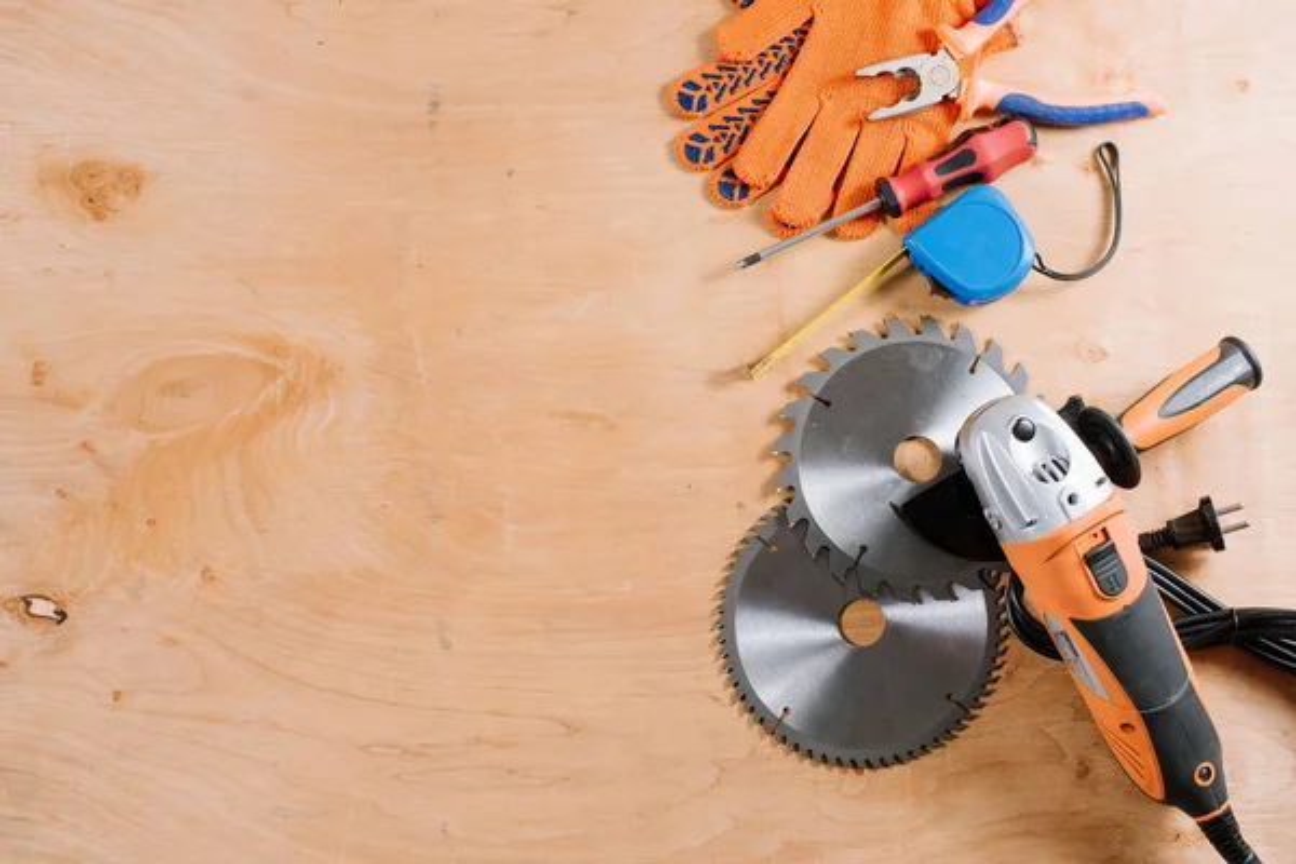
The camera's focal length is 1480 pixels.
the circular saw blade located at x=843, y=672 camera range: 92.9 cm.
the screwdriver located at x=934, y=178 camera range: 92.6 cm.
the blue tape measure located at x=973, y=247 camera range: 91.6 cm.
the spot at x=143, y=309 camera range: 95.3 cm.
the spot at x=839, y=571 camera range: 92.6 cm.
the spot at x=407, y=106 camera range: 95.5 cm.
